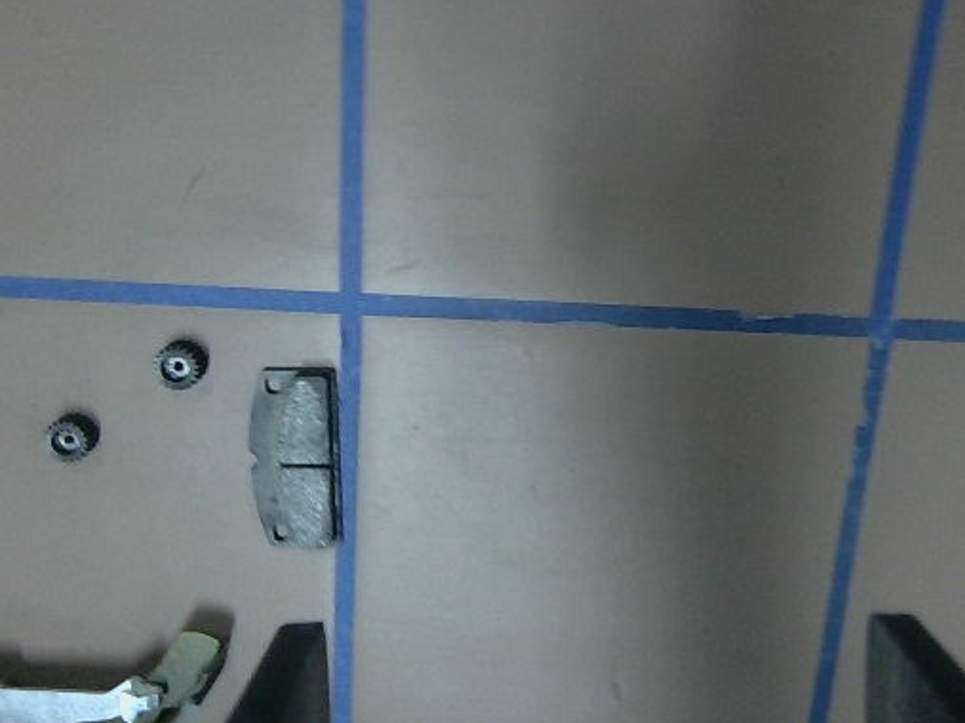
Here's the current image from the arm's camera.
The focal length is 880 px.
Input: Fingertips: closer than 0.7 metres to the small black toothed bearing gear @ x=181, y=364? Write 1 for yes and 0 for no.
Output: 1
